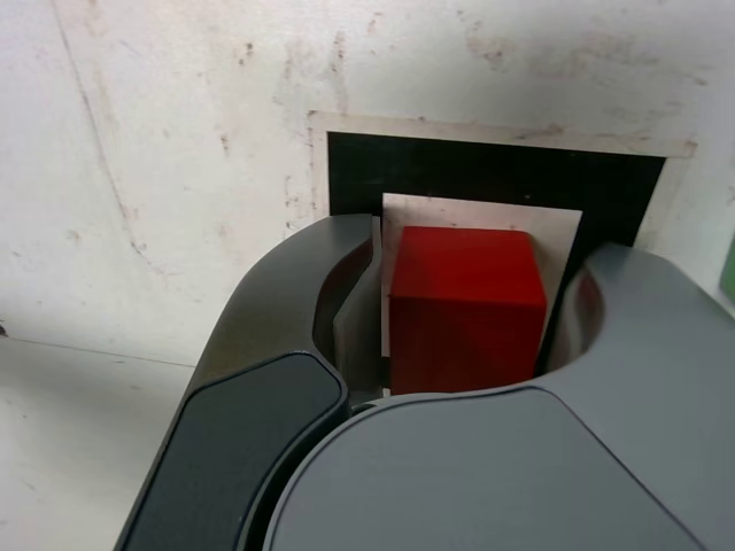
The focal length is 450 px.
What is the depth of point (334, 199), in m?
0.15
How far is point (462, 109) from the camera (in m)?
0.13
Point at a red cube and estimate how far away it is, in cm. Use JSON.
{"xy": [467, 301], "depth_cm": 11.3}
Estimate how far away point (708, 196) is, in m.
0.13
